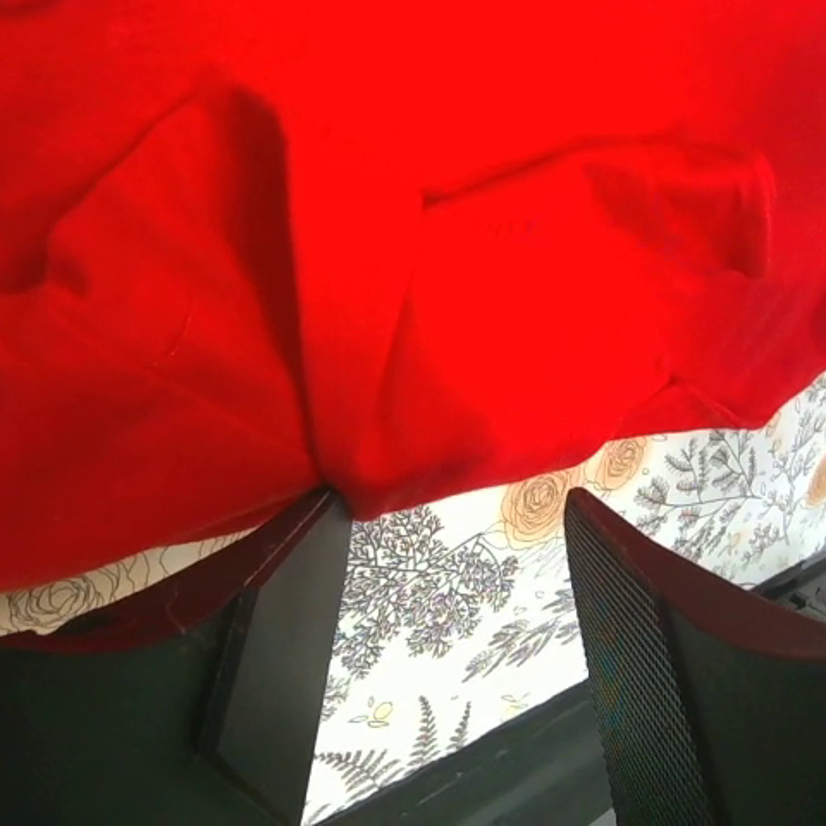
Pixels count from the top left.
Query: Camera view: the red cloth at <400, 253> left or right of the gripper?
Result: Left
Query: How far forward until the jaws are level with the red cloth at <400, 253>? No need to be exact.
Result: 3 centimetres
